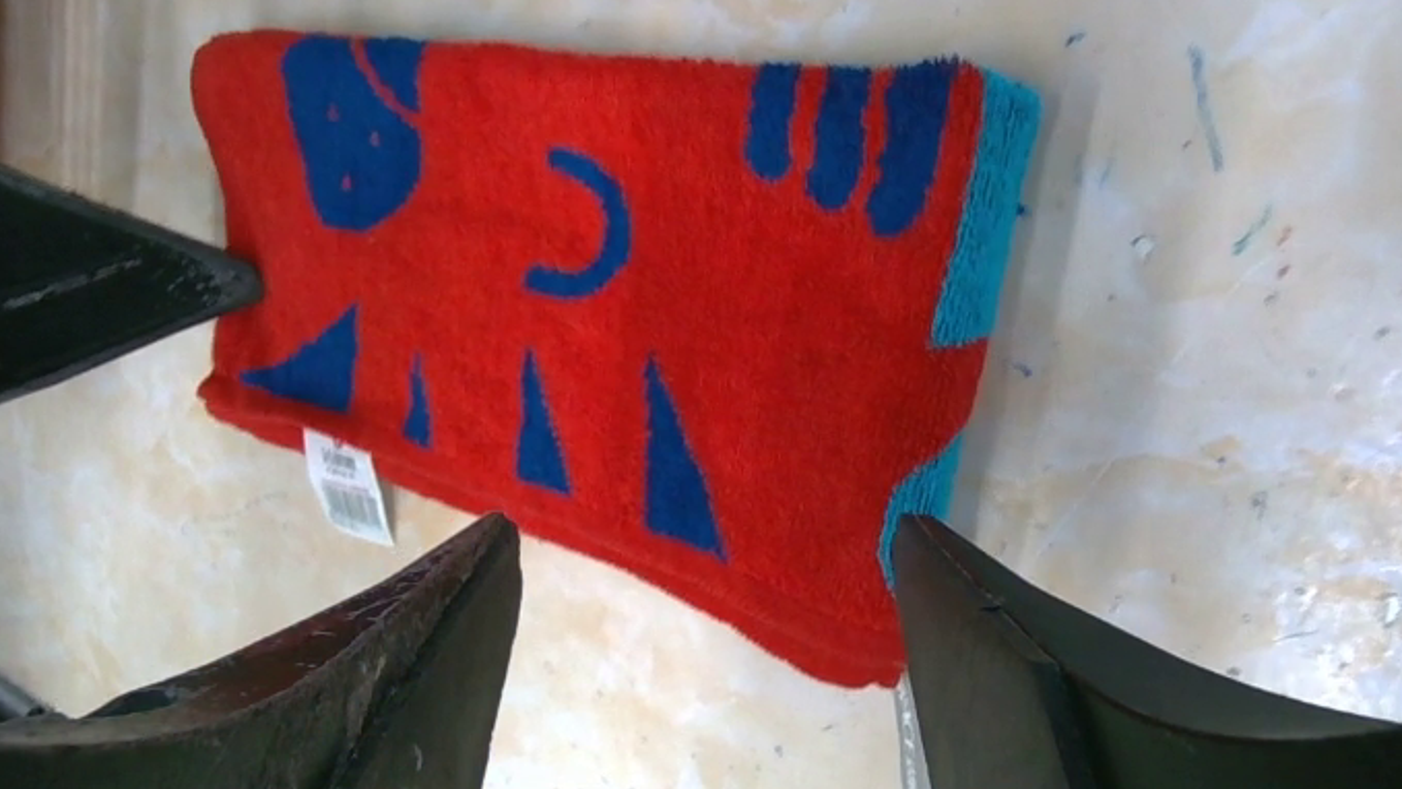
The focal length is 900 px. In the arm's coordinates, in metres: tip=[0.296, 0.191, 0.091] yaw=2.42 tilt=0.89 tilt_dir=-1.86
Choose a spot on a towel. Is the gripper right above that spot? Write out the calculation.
Towel: pixel (628, 267)
Where the gripper would land: (831, 481)
Error right in the picture ~ -0.054 m
Error up in the picture ~ 0.049 m
Picture right, in the arm's axes = (cos(yaw), sin(yaw)) = (cos(2.42), sin(2.42)) = (-0.751, 0.661)
Picture up, in the arm's axes = (-sin(yaw), cos(yaw)) = (-0.661, -0.751)
Move = error right * picture right + error up * picture up = -0.054 * (-0.751, 0.661) + 0.049 * (-0.661, -0.751) = (0.008, -0.072) m
Target = tip + move = (0.296, 0.191) + (0.008, -0.072) = (0.304, 0.119) m
Distance to move = sqrt(0.008**2 + (-0.072)**2) = 0.072 m
Lined up (within 0.02 m)? 0.072 >= 0.02, so no
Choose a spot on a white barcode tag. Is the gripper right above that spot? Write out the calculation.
White barcode tag: pixel (343, 474)
Where the gripper would land: (831, 481)
Error right in the picture ~ -0.174 m
Error up in the picture ~ -0.014 m
Picture right, in the arm's axes = (cos(yaw), sin(yaw)) = (cos(2.42), sin(2.42)) = (-0.751, 0.661)
Picture up, in the arm's axes = (-sin(yaw), cos(yaw)) = (-0.661, -0.751)
Move = error right * picture right + error up * picture up = -0.174 * (-0.751, 0.661) + (-0.014) * (-0.661, -0.751) = (0.140, -0.104) m
Target = tip + move = (0.296, 0.191) + (0.140, -0.104) = (0.436, 0.087) m
Distance to move = sqrt(0.140**2 + (-0.104)**2) = 0.174 m
Lined up (within 0.02 m)? 0.174 >= 0.02, so no
